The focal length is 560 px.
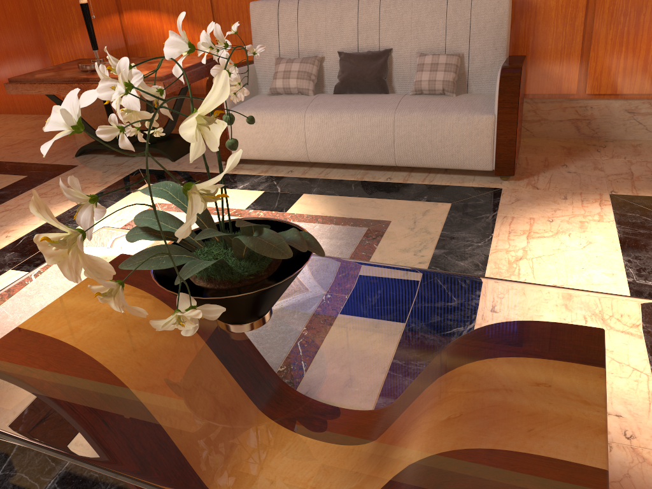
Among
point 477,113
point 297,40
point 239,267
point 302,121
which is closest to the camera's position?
point 239,267

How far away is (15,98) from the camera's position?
542 cm

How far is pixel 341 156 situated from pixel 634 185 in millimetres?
1532

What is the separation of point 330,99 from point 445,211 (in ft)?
3.41

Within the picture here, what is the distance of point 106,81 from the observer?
3.14 feet

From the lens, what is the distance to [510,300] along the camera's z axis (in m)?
1.20

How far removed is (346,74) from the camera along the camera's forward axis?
335 cm

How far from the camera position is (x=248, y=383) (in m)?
1.04

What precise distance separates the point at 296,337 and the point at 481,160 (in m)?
2.12

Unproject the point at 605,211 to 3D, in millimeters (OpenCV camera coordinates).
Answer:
(1287, -47, 2601)

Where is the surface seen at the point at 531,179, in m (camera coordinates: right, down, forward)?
(1.10, -0.23, 3.01)

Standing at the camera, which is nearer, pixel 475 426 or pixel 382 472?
pixel 382 472

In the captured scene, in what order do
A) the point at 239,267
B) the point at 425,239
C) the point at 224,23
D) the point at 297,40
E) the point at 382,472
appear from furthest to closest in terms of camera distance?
the point at 224,23, the point at 297,40, the point at 425,239, the point at 239,267, the point at 382,472

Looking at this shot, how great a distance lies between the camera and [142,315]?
0.78 meters

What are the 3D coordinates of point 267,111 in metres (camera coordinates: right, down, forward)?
(-0.34, -0.66, 3.33)

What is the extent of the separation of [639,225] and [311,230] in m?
1.45

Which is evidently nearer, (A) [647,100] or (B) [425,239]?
(B) [425,239]

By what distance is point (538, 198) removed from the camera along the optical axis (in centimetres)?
279

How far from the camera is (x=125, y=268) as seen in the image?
102cm

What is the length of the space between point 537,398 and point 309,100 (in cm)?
263

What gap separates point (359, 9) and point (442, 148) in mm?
1004

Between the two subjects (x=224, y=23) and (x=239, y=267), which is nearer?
(x=239, y=267)

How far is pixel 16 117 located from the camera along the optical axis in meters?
5.39
